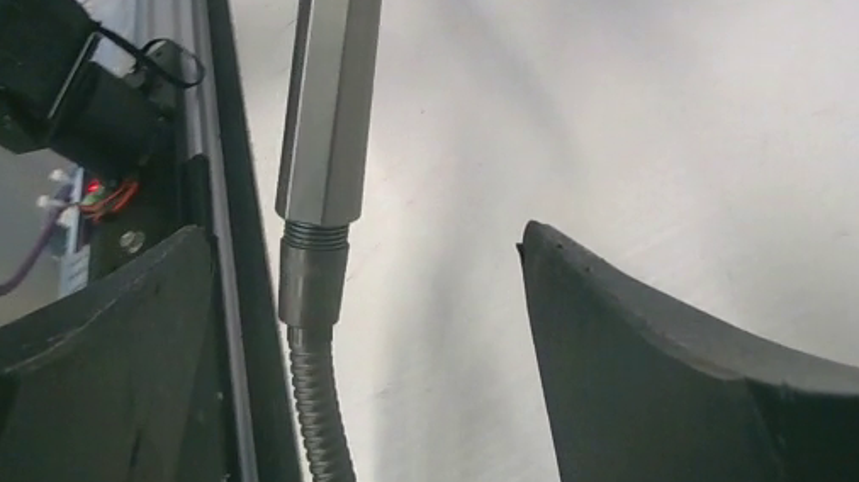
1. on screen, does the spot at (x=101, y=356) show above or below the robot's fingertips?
Below.
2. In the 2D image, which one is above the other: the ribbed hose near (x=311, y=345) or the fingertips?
The fingertips.
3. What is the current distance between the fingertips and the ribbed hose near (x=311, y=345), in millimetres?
About 56 millimeters.
